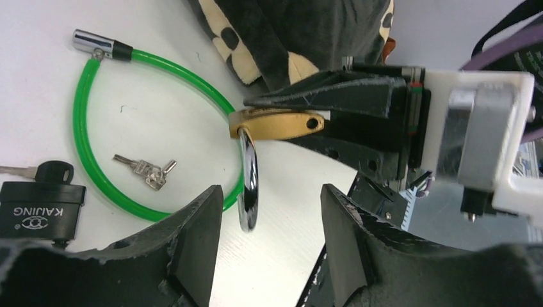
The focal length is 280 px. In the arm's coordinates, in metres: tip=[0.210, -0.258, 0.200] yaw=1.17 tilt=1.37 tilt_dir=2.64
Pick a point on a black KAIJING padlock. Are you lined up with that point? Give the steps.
Black KAIJING padlock: pixel (40, 204)
Where the gripper would land if it went straight down: (194, 241)
Offset right in the image ≈ -0.136 m
Offset up in the image ≈ 0.016 m
Image right, in the arm's axes = (cos(yaw), sin(yaw)) = (cos(1.17), sin(1.17)) = (0.390, 0.921)
Image up, in the arm's axes = (-sin(yaw), cos(yaw)) = (-0.921, 0.390)
Move = offset right × image right + offset up × image up = -0.136 × (0.390, 0.921) + 0.016 × (-0.921, 0.390) = (-0.068, -0.119) m
Target = tip + move = (0.210, -0.258) + (-0.068, -0.119) = (0.142, -0.377) m
Length of the move = √((-0.068)² + (-0.119)²) = 0.137 m
Lined up (within 0.02 m)? 0.137 ≥ 0.02, so no
